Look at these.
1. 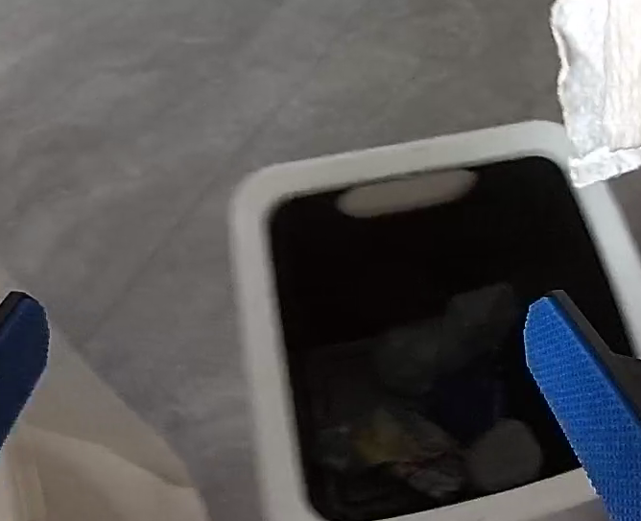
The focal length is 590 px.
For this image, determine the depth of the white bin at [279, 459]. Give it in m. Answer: 0.240 meters
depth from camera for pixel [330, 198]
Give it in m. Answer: 0.312 meters
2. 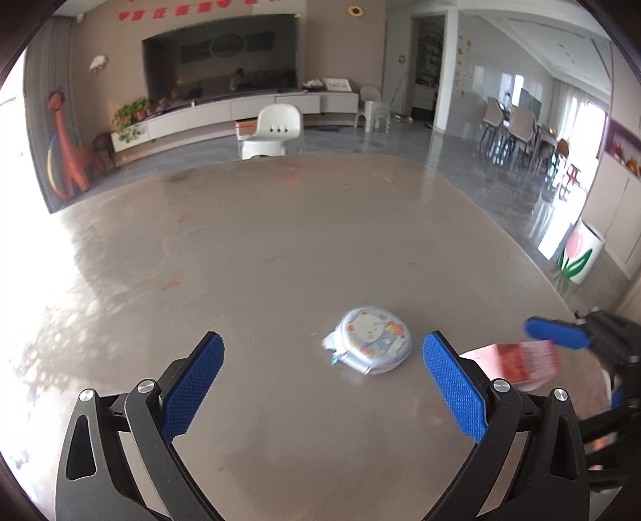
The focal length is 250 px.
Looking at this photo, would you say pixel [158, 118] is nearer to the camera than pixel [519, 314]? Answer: no
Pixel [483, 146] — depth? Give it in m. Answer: 2.857 meters
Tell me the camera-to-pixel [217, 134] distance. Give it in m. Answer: 2.040 meters
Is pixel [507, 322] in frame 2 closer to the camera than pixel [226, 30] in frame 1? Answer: yes
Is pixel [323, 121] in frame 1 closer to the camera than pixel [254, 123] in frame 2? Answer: yes
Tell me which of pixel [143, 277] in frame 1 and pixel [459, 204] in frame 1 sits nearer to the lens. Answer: pixel [459, 204] in frame 1
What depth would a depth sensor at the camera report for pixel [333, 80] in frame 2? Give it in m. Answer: 2.029 meters
